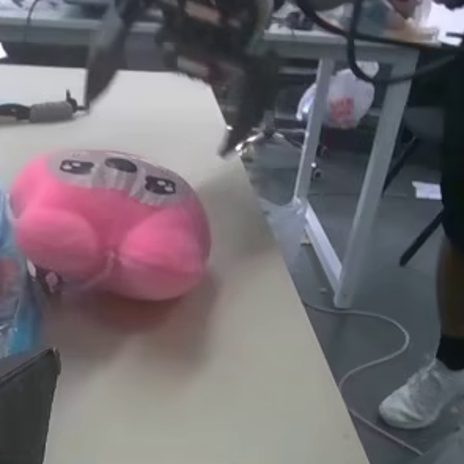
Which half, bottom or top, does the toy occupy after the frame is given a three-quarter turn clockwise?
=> Bottom.
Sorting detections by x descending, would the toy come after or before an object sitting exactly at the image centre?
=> After.
